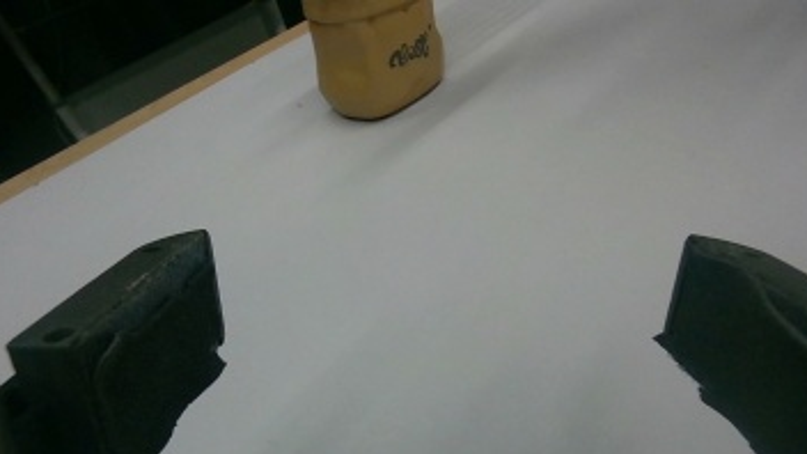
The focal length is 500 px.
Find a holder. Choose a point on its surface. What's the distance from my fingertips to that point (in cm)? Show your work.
Where the fingertips would meet: pixel (452, 284), depth ≈ 11.2 cm
Holder: pixel (377, 56), depth ≈ 28.7 cm
Forward = object depth − fingertip depth = 28.7 − 11.2 = 17.5 cm
Right of the fingertips ≈ -2.8 cm
Down from the fingertips ≈ -12.9 cm
Distance = √(forward² + right² + down²) = √(17.5² + (-2.8)² + (-12.9)²) = 21.9 cm
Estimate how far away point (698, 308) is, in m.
0.09
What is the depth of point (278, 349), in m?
0.20
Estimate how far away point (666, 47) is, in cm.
30.6
